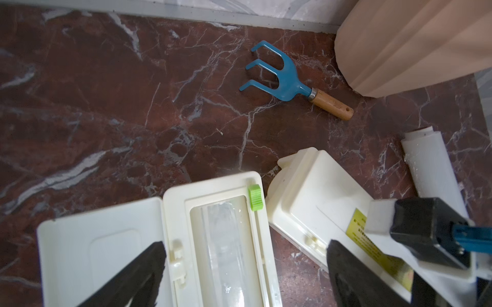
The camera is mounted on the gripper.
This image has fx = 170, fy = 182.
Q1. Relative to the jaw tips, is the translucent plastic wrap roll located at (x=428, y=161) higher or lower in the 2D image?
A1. higher

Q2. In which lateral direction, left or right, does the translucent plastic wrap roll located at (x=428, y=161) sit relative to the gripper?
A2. right

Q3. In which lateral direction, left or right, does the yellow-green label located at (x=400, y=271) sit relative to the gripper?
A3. right

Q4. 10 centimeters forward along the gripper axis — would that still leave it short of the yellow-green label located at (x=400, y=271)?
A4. nope

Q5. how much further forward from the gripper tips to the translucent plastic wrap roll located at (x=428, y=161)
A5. 20.8 centimeters

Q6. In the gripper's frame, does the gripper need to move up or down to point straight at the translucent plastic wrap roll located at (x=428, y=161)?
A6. down

